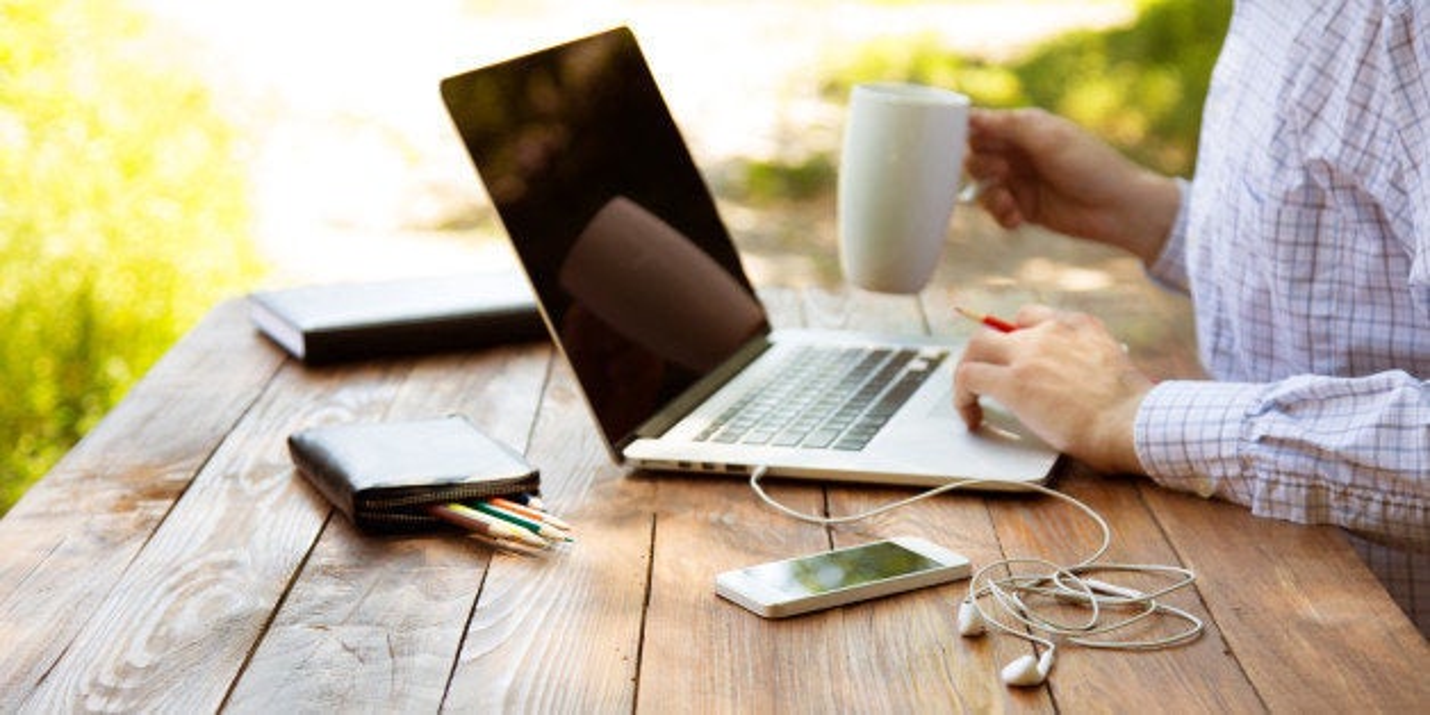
### Which object lies further away from the lens, the closed book at pixel (397,317) or the black leather pouch at pixel (408,470)?
For the closed book at pixel (397,317) versus the black leather pouch at pixel (408,470), the deeper object is the closed book.

### How much farther from the viewer is the laptop at pixel (693,297) than the tangled earphone cord at pixel (1041,586)?
The front-to-back separation from the tangled earphone cord at pixel (1041,586) back to the laptop at pixel (693,297) is 0.33m.

### Who's farther from the camera here, the laptop keyboard at pixel (825,397) or the white smartphone at pixel (841,577)?
For the laptop keyboard at pixel (825,397) versus the white smartphone at pixel (841,577), the deeper object is the laptop keyboard.

